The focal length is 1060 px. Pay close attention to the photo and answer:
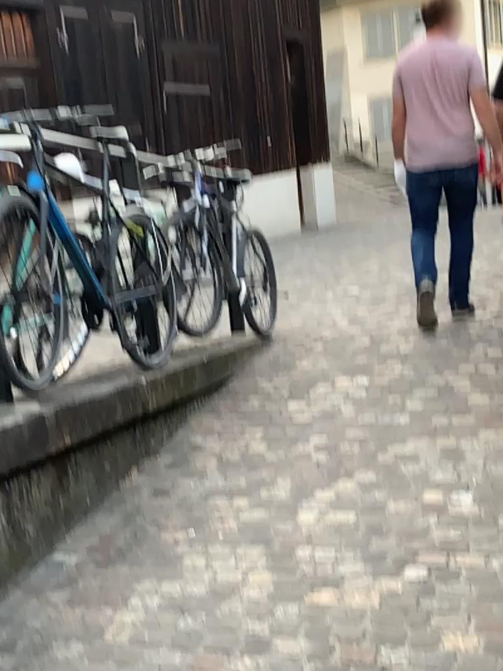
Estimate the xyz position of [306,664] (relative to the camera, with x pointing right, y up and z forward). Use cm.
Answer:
(14, -85, 268)

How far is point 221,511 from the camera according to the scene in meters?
3.76

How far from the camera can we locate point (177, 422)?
4.85 m

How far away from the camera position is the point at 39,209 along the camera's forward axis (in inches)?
152

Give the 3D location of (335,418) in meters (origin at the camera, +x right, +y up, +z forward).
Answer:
(0.37, -0.37, 4.70)

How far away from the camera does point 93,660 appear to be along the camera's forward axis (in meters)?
2.79

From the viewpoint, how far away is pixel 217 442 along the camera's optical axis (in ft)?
14.8

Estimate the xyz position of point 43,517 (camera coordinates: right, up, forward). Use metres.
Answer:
(-0.72, -0.63, 3.62)

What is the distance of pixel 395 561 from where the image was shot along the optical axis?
10.6 feet

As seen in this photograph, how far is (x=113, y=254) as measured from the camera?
4.81 meters

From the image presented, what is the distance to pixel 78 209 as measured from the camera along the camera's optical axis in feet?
14.4

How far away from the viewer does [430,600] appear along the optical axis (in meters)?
2.95
